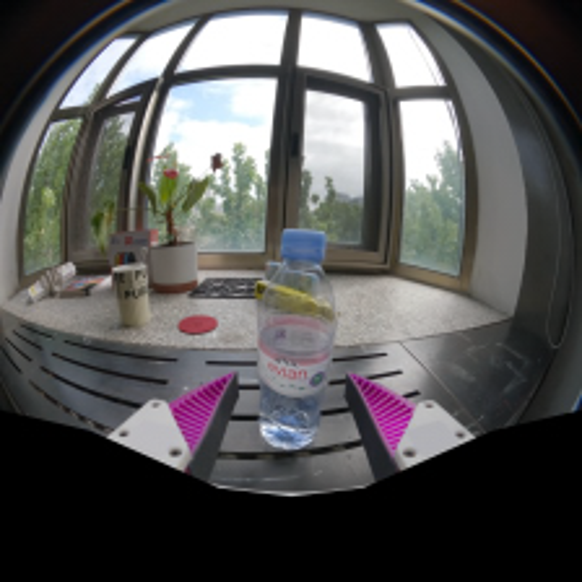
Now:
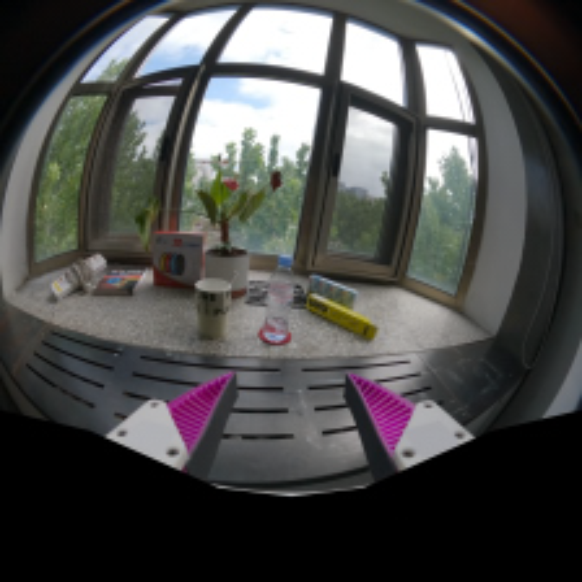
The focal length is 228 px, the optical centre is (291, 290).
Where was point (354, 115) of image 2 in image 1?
[314, 98]
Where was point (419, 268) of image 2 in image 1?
[413, 253]
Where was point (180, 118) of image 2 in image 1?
[139, 128]
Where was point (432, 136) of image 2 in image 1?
[405, 107]
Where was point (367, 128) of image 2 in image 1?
[330, 108]
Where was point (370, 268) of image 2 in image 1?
[353, 257]
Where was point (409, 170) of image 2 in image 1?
[383, 144]
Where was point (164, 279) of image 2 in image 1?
hidden
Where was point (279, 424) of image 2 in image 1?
hidden
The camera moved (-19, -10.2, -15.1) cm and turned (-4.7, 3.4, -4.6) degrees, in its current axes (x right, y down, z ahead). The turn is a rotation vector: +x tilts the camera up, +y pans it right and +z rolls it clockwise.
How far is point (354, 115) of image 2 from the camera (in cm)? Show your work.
Same point in image 1: (314, 98)
Lens distortion: too large to triangulate
Depth by eye ≈ 92.8 cm
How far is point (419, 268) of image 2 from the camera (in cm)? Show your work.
Same point in image 1: (413, 253)
Lens distortion: too large to triangulate
Depth by eye ≈ 126.5 cm
